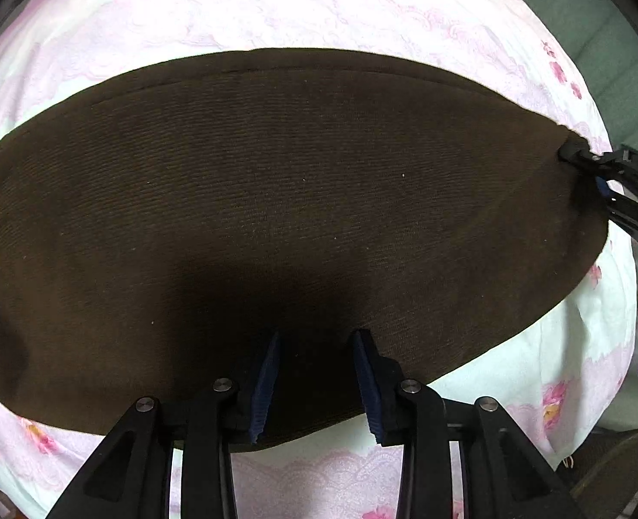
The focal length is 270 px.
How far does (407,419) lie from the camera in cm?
6.6

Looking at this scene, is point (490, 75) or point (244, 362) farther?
point (490, 75)

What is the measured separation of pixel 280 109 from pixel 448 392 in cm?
19.0

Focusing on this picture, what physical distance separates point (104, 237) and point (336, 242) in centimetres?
11.2

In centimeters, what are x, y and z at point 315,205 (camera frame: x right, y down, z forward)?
(-0.1, -2.4, 11.9)

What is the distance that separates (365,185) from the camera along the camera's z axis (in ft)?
0.41

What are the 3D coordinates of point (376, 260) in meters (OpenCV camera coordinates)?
(0.027, 0.000, 0.125)

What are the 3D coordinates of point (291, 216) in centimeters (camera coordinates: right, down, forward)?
(-1.2, -1.9, 11.6)

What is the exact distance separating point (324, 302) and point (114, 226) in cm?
10.6

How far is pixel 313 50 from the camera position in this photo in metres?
0.11

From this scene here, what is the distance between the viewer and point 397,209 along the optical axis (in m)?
0.13

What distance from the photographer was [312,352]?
0.12 metres

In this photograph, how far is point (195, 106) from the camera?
100 millimetres

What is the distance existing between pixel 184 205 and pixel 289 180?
0.159ft

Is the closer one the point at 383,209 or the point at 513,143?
the point at 383,209

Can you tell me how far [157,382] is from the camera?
0.333 feet

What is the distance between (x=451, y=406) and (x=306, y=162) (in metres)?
0.11

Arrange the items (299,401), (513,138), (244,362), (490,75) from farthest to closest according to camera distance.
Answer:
(490,75) > (513,138) > (299,401) > (244,362)

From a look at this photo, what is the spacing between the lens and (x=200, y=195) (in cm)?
10.6

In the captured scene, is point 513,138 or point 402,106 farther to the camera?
point 513,138

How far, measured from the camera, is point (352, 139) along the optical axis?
4.79 inches

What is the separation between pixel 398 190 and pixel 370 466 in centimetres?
16.9

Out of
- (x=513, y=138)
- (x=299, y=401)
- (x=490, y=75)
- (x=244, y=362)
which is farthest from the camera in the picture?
(x=490, y=75)
